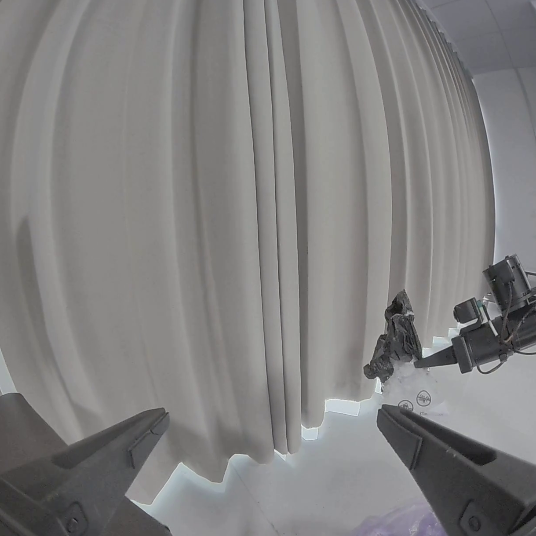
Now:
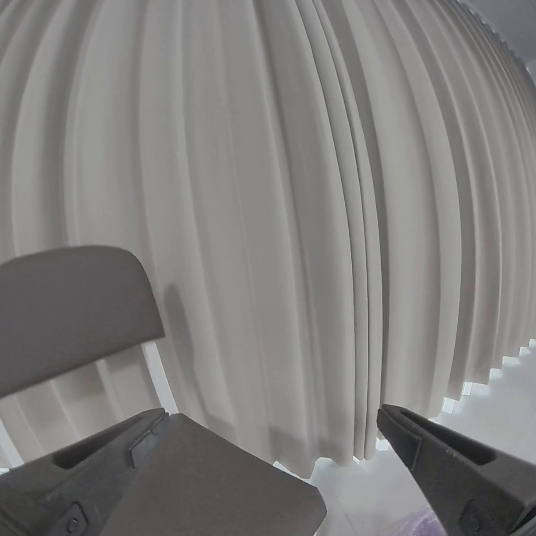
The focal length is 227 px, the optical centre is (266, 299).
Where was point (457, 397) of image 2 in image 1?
[386, 376]
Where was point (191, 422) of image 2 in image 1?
[25, 404]
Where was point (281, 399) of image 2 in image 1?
[168, 380]
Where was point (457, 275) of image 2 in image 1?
[385, 236]
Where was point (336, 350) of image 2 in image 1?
[237, 310]
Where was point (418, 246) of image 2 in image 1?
[342, 199]
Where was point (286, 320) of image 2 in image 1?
[163, 262]
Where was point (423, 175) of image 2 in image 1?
[351, 127]
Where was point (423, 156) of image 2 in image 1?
[353, 109]
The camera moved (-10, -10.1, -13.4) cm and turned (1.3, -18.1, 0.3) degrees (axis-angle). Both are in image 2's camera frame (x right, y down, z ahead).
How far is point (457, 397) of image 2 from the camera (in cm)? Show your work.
In image 1: (386, 376)
Lens distortion: too large to triangulate
Depth ~ 79.1 cm
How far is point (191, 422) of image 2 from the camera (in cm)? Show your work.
In image 1: (25, 404)
Lens distortion: too large to triangulate
Depth ~ 41.5 cm
